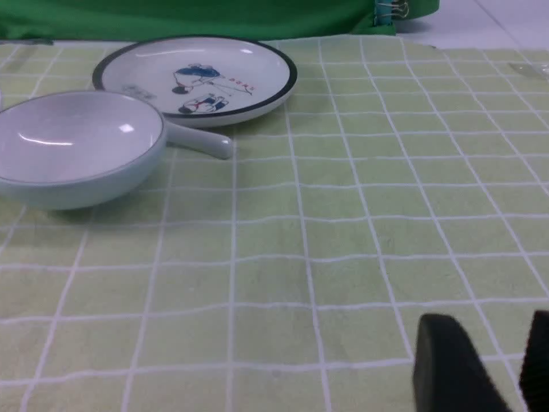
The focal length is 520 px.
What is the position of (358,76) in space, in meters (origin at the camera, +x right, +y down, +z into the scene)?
(0.091, -0.139, 0.559)

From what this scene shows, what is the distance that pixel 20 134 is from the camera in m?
0.393

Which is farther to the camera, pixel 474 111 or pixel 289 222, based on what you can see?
pixel 474 111

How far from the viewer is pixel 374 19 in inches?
24.52

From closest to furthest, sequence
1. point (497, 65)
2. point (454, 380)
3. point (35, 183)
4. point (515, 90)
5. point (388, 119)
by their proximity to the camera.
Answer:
1. point (454, 380)
2. point (35, 183)
3. point (388, 119)
4. point (515, 90)
5. point (497, 65)

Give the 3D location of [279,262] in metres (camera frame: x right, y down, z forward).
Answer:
(0.003, 0.036, 0.331)

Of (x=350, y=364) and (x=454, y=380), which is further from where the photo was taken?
(x=350, y=364)

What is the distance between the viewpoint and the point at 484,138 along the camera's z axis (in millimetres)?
459

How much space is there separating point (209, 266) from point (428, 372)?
25.1 cm

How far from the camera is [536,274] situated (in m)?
0.323

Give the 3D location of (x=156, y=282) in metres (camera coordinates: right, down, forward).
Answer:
(-0.071, 0.047, 0.318)

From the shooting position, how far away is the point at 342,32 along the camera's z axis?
629mm

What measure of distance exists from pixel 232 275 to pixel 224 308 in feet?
0.088

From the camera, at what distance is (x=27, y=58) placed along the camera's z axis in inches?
22.82

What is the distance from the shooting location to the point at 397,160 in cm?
42.8

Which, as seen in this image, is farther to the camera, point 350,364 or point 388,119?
point 388,119

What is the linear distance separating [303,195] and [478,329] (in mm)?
158

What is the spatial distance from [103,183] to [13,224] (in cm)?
7.8

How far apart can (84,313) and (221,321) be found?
7.7 cm

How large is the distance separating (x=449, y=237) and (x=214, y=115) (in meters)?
0.217

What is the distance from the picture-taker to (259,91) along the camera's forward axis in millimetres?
511

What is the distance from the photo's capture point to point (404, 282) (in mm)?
318

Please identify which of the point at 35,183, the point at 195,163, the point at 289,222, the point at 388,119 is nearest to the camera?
the point at 35,183
